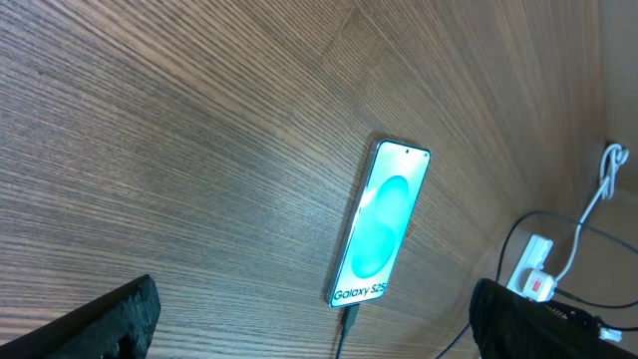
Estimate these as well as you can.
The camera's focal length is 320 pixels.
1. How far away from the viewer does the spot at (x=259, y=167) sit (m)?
0.192
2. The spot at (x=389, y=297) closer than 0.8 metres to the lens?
Yes.
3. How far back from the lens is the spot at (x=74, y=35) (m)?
0.124
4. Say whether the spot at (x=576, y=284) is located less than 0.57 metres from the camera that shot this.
No.
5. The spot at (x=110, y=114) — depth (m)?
0.139
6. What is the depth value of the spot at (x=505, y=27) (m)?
0.304
